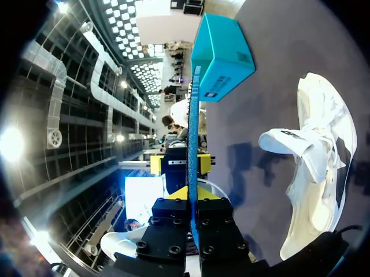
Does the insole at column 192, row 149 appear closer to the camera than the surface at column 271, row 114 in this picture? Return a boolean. true
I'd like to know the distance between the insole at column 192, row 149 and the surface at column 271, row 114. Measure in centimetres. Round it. 28 cm
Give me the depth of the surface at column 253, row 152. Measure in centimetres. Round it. 35 cm
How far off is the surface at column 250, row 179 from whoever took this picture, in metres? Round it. 0.37 m
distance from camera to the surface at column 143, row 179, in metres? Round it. 1.76 m
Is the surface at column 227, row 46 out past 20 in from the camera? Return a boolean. false
